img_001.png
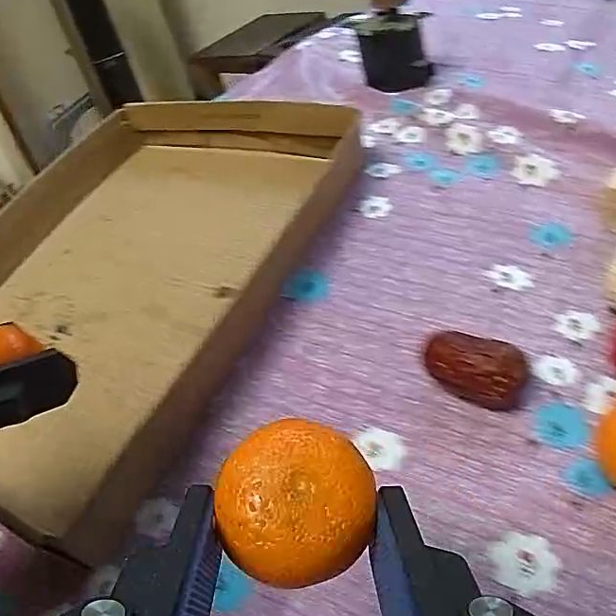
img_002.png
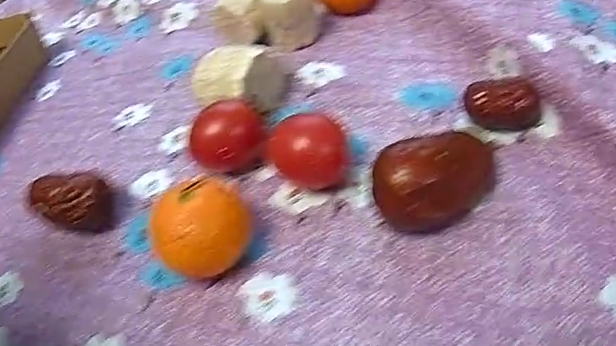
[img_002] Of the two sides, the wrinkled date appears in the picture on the left.
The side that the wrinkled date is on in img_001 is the right.
